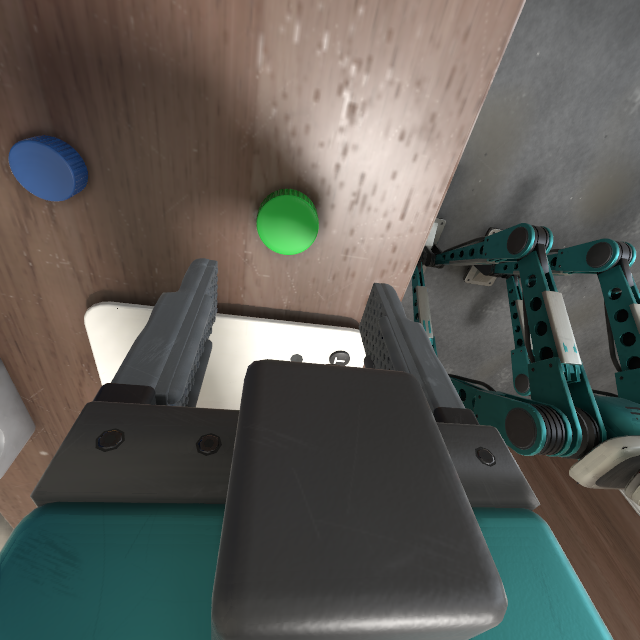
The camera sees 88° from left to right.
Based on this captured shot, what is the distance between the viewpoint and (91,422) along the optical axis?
6.3 cm

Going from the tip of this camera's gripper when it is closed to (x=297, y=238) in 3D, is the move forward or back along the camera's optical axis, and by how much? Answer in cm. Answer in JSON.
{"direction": "forward", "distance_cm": 6.0}

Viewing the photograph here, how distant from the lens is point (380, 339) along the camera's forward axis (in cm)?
13.8

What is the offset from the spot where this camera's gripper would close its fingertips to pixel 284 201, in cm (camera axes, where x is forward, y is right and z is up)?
(4.4, -1.0, 6.2)

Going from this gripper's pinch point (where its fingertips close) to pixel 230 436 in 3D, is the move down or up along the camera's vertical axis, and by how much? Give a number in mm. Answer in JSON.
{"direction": "down", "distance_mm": 35}

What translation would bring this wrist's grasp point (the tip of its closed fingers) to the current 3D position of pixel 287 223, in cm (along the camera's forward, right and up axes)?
(5.3, -0.9, 5.1)

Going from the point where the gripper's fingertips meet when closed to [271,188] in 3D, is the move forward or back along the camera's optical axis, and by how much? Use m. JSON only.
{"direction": "forward", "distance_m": 0.053}

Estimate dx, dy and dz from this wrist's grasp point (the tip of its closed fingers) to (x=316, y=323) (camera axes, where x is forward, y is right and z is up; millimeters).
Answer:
(122, 9, -14)

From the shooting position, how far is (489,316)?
134.3 centimetres

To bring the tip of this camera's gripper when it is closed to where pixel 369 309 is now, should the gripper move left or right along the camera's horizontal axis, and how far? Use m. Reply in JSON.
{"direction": "right", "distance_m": 0.036}

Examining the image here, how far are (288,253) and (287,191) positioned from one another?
0.039 metres

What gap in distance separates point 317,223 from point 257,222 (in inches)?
1.50

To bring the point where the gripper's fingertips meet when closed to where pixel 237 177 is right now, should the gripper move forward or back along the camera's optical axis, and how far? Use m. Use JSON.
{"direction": "forward", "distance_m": 0.047}

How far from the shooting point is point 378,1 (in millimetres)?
161

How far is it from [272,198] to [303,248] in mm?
38

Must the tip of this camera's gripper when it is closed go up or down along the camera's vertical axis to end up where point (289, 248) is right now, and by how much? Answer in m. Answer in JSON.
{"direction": "up", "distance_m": 0.037}

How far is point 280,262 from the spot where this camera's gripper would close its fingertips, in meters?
0.092

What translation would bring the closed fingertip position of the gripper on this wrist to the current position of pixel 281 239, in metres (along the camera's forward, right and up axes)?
(0.059, -0.013, 0.042)

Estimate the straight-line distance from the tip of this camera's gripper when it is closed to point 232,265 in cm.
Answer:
10.2

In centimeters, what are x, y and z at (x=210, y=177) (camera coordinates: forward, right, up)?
(20.3, -6.8, 8.8)
